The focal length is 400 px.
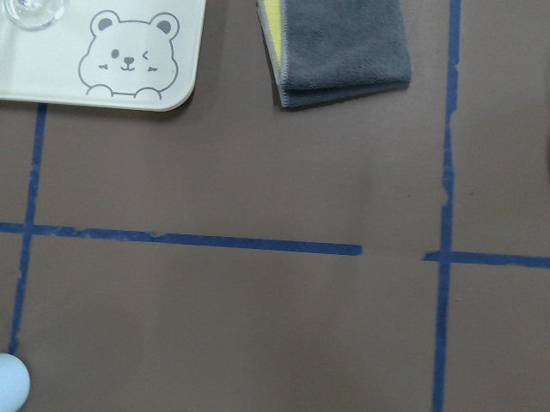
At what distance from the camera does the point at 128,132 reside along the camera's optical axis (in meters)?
0.390

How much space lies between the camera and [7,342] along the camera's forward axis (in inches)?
14.96

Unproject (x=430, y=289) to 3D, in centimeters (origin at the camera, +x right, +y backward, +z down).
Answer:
(13.6, -35.0, 7.5)

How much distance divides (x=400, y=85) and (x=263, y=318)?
249 mm

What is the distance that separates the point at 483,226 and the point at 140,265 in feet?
1.033

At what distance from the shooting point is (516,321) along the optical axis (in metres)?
0.341

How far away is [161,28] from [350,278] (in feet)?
0.999

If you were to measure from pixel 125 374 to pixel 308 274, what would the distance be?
193 millimetres

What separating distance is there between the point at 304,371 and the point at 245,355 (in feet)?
0.179

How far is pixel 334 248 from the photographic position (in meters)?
0.361

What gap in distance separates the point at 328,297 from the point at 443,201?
13.5cm

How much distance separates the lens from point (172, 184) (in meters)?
0.381

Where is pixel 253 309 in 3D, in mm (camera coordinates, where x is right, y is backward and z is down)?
(-21, -362, 96)

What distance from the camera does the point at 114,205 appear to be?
384 mm

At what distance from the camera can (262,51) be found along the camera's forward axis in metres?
0.386

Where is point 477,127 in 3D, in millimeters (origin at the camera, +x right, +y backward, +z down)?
(183, -360, -70)

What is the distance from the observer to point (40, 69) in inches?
15.88

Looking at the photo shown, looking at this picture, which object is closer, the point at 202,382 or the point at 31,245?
the point at 202,382

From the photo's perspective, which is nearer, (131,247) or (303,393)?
(303,393)

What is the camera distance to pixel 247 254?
0.368 meters

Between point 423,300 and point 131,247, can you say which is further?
point 131,247
